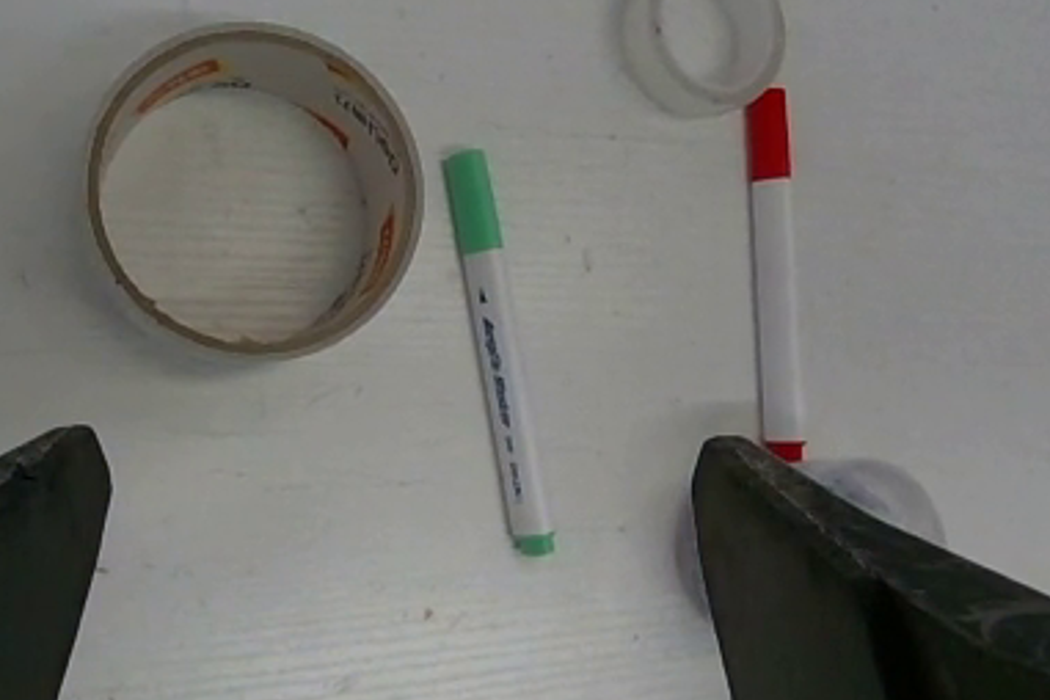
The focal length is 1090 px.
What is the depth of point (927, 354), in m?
0.379
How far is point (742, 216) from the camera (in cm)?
35.9
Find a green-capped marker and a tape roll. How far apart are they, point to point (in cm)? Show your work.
Green-capped marker: pixel (500, 367), depth ≈ 32.5 cm
Tape roll: pixel (378, 183), depth ≈ 30.1 cm
Gap across the image ≈ 6.3 cm
Depth gap = 32.5 - 30.1 = 2.4 cm
Distance = √(gap across the image² + depth gap²) = √(6.3² + 2.4²) = 6.7 cm
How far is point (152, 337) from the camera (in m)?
0.301
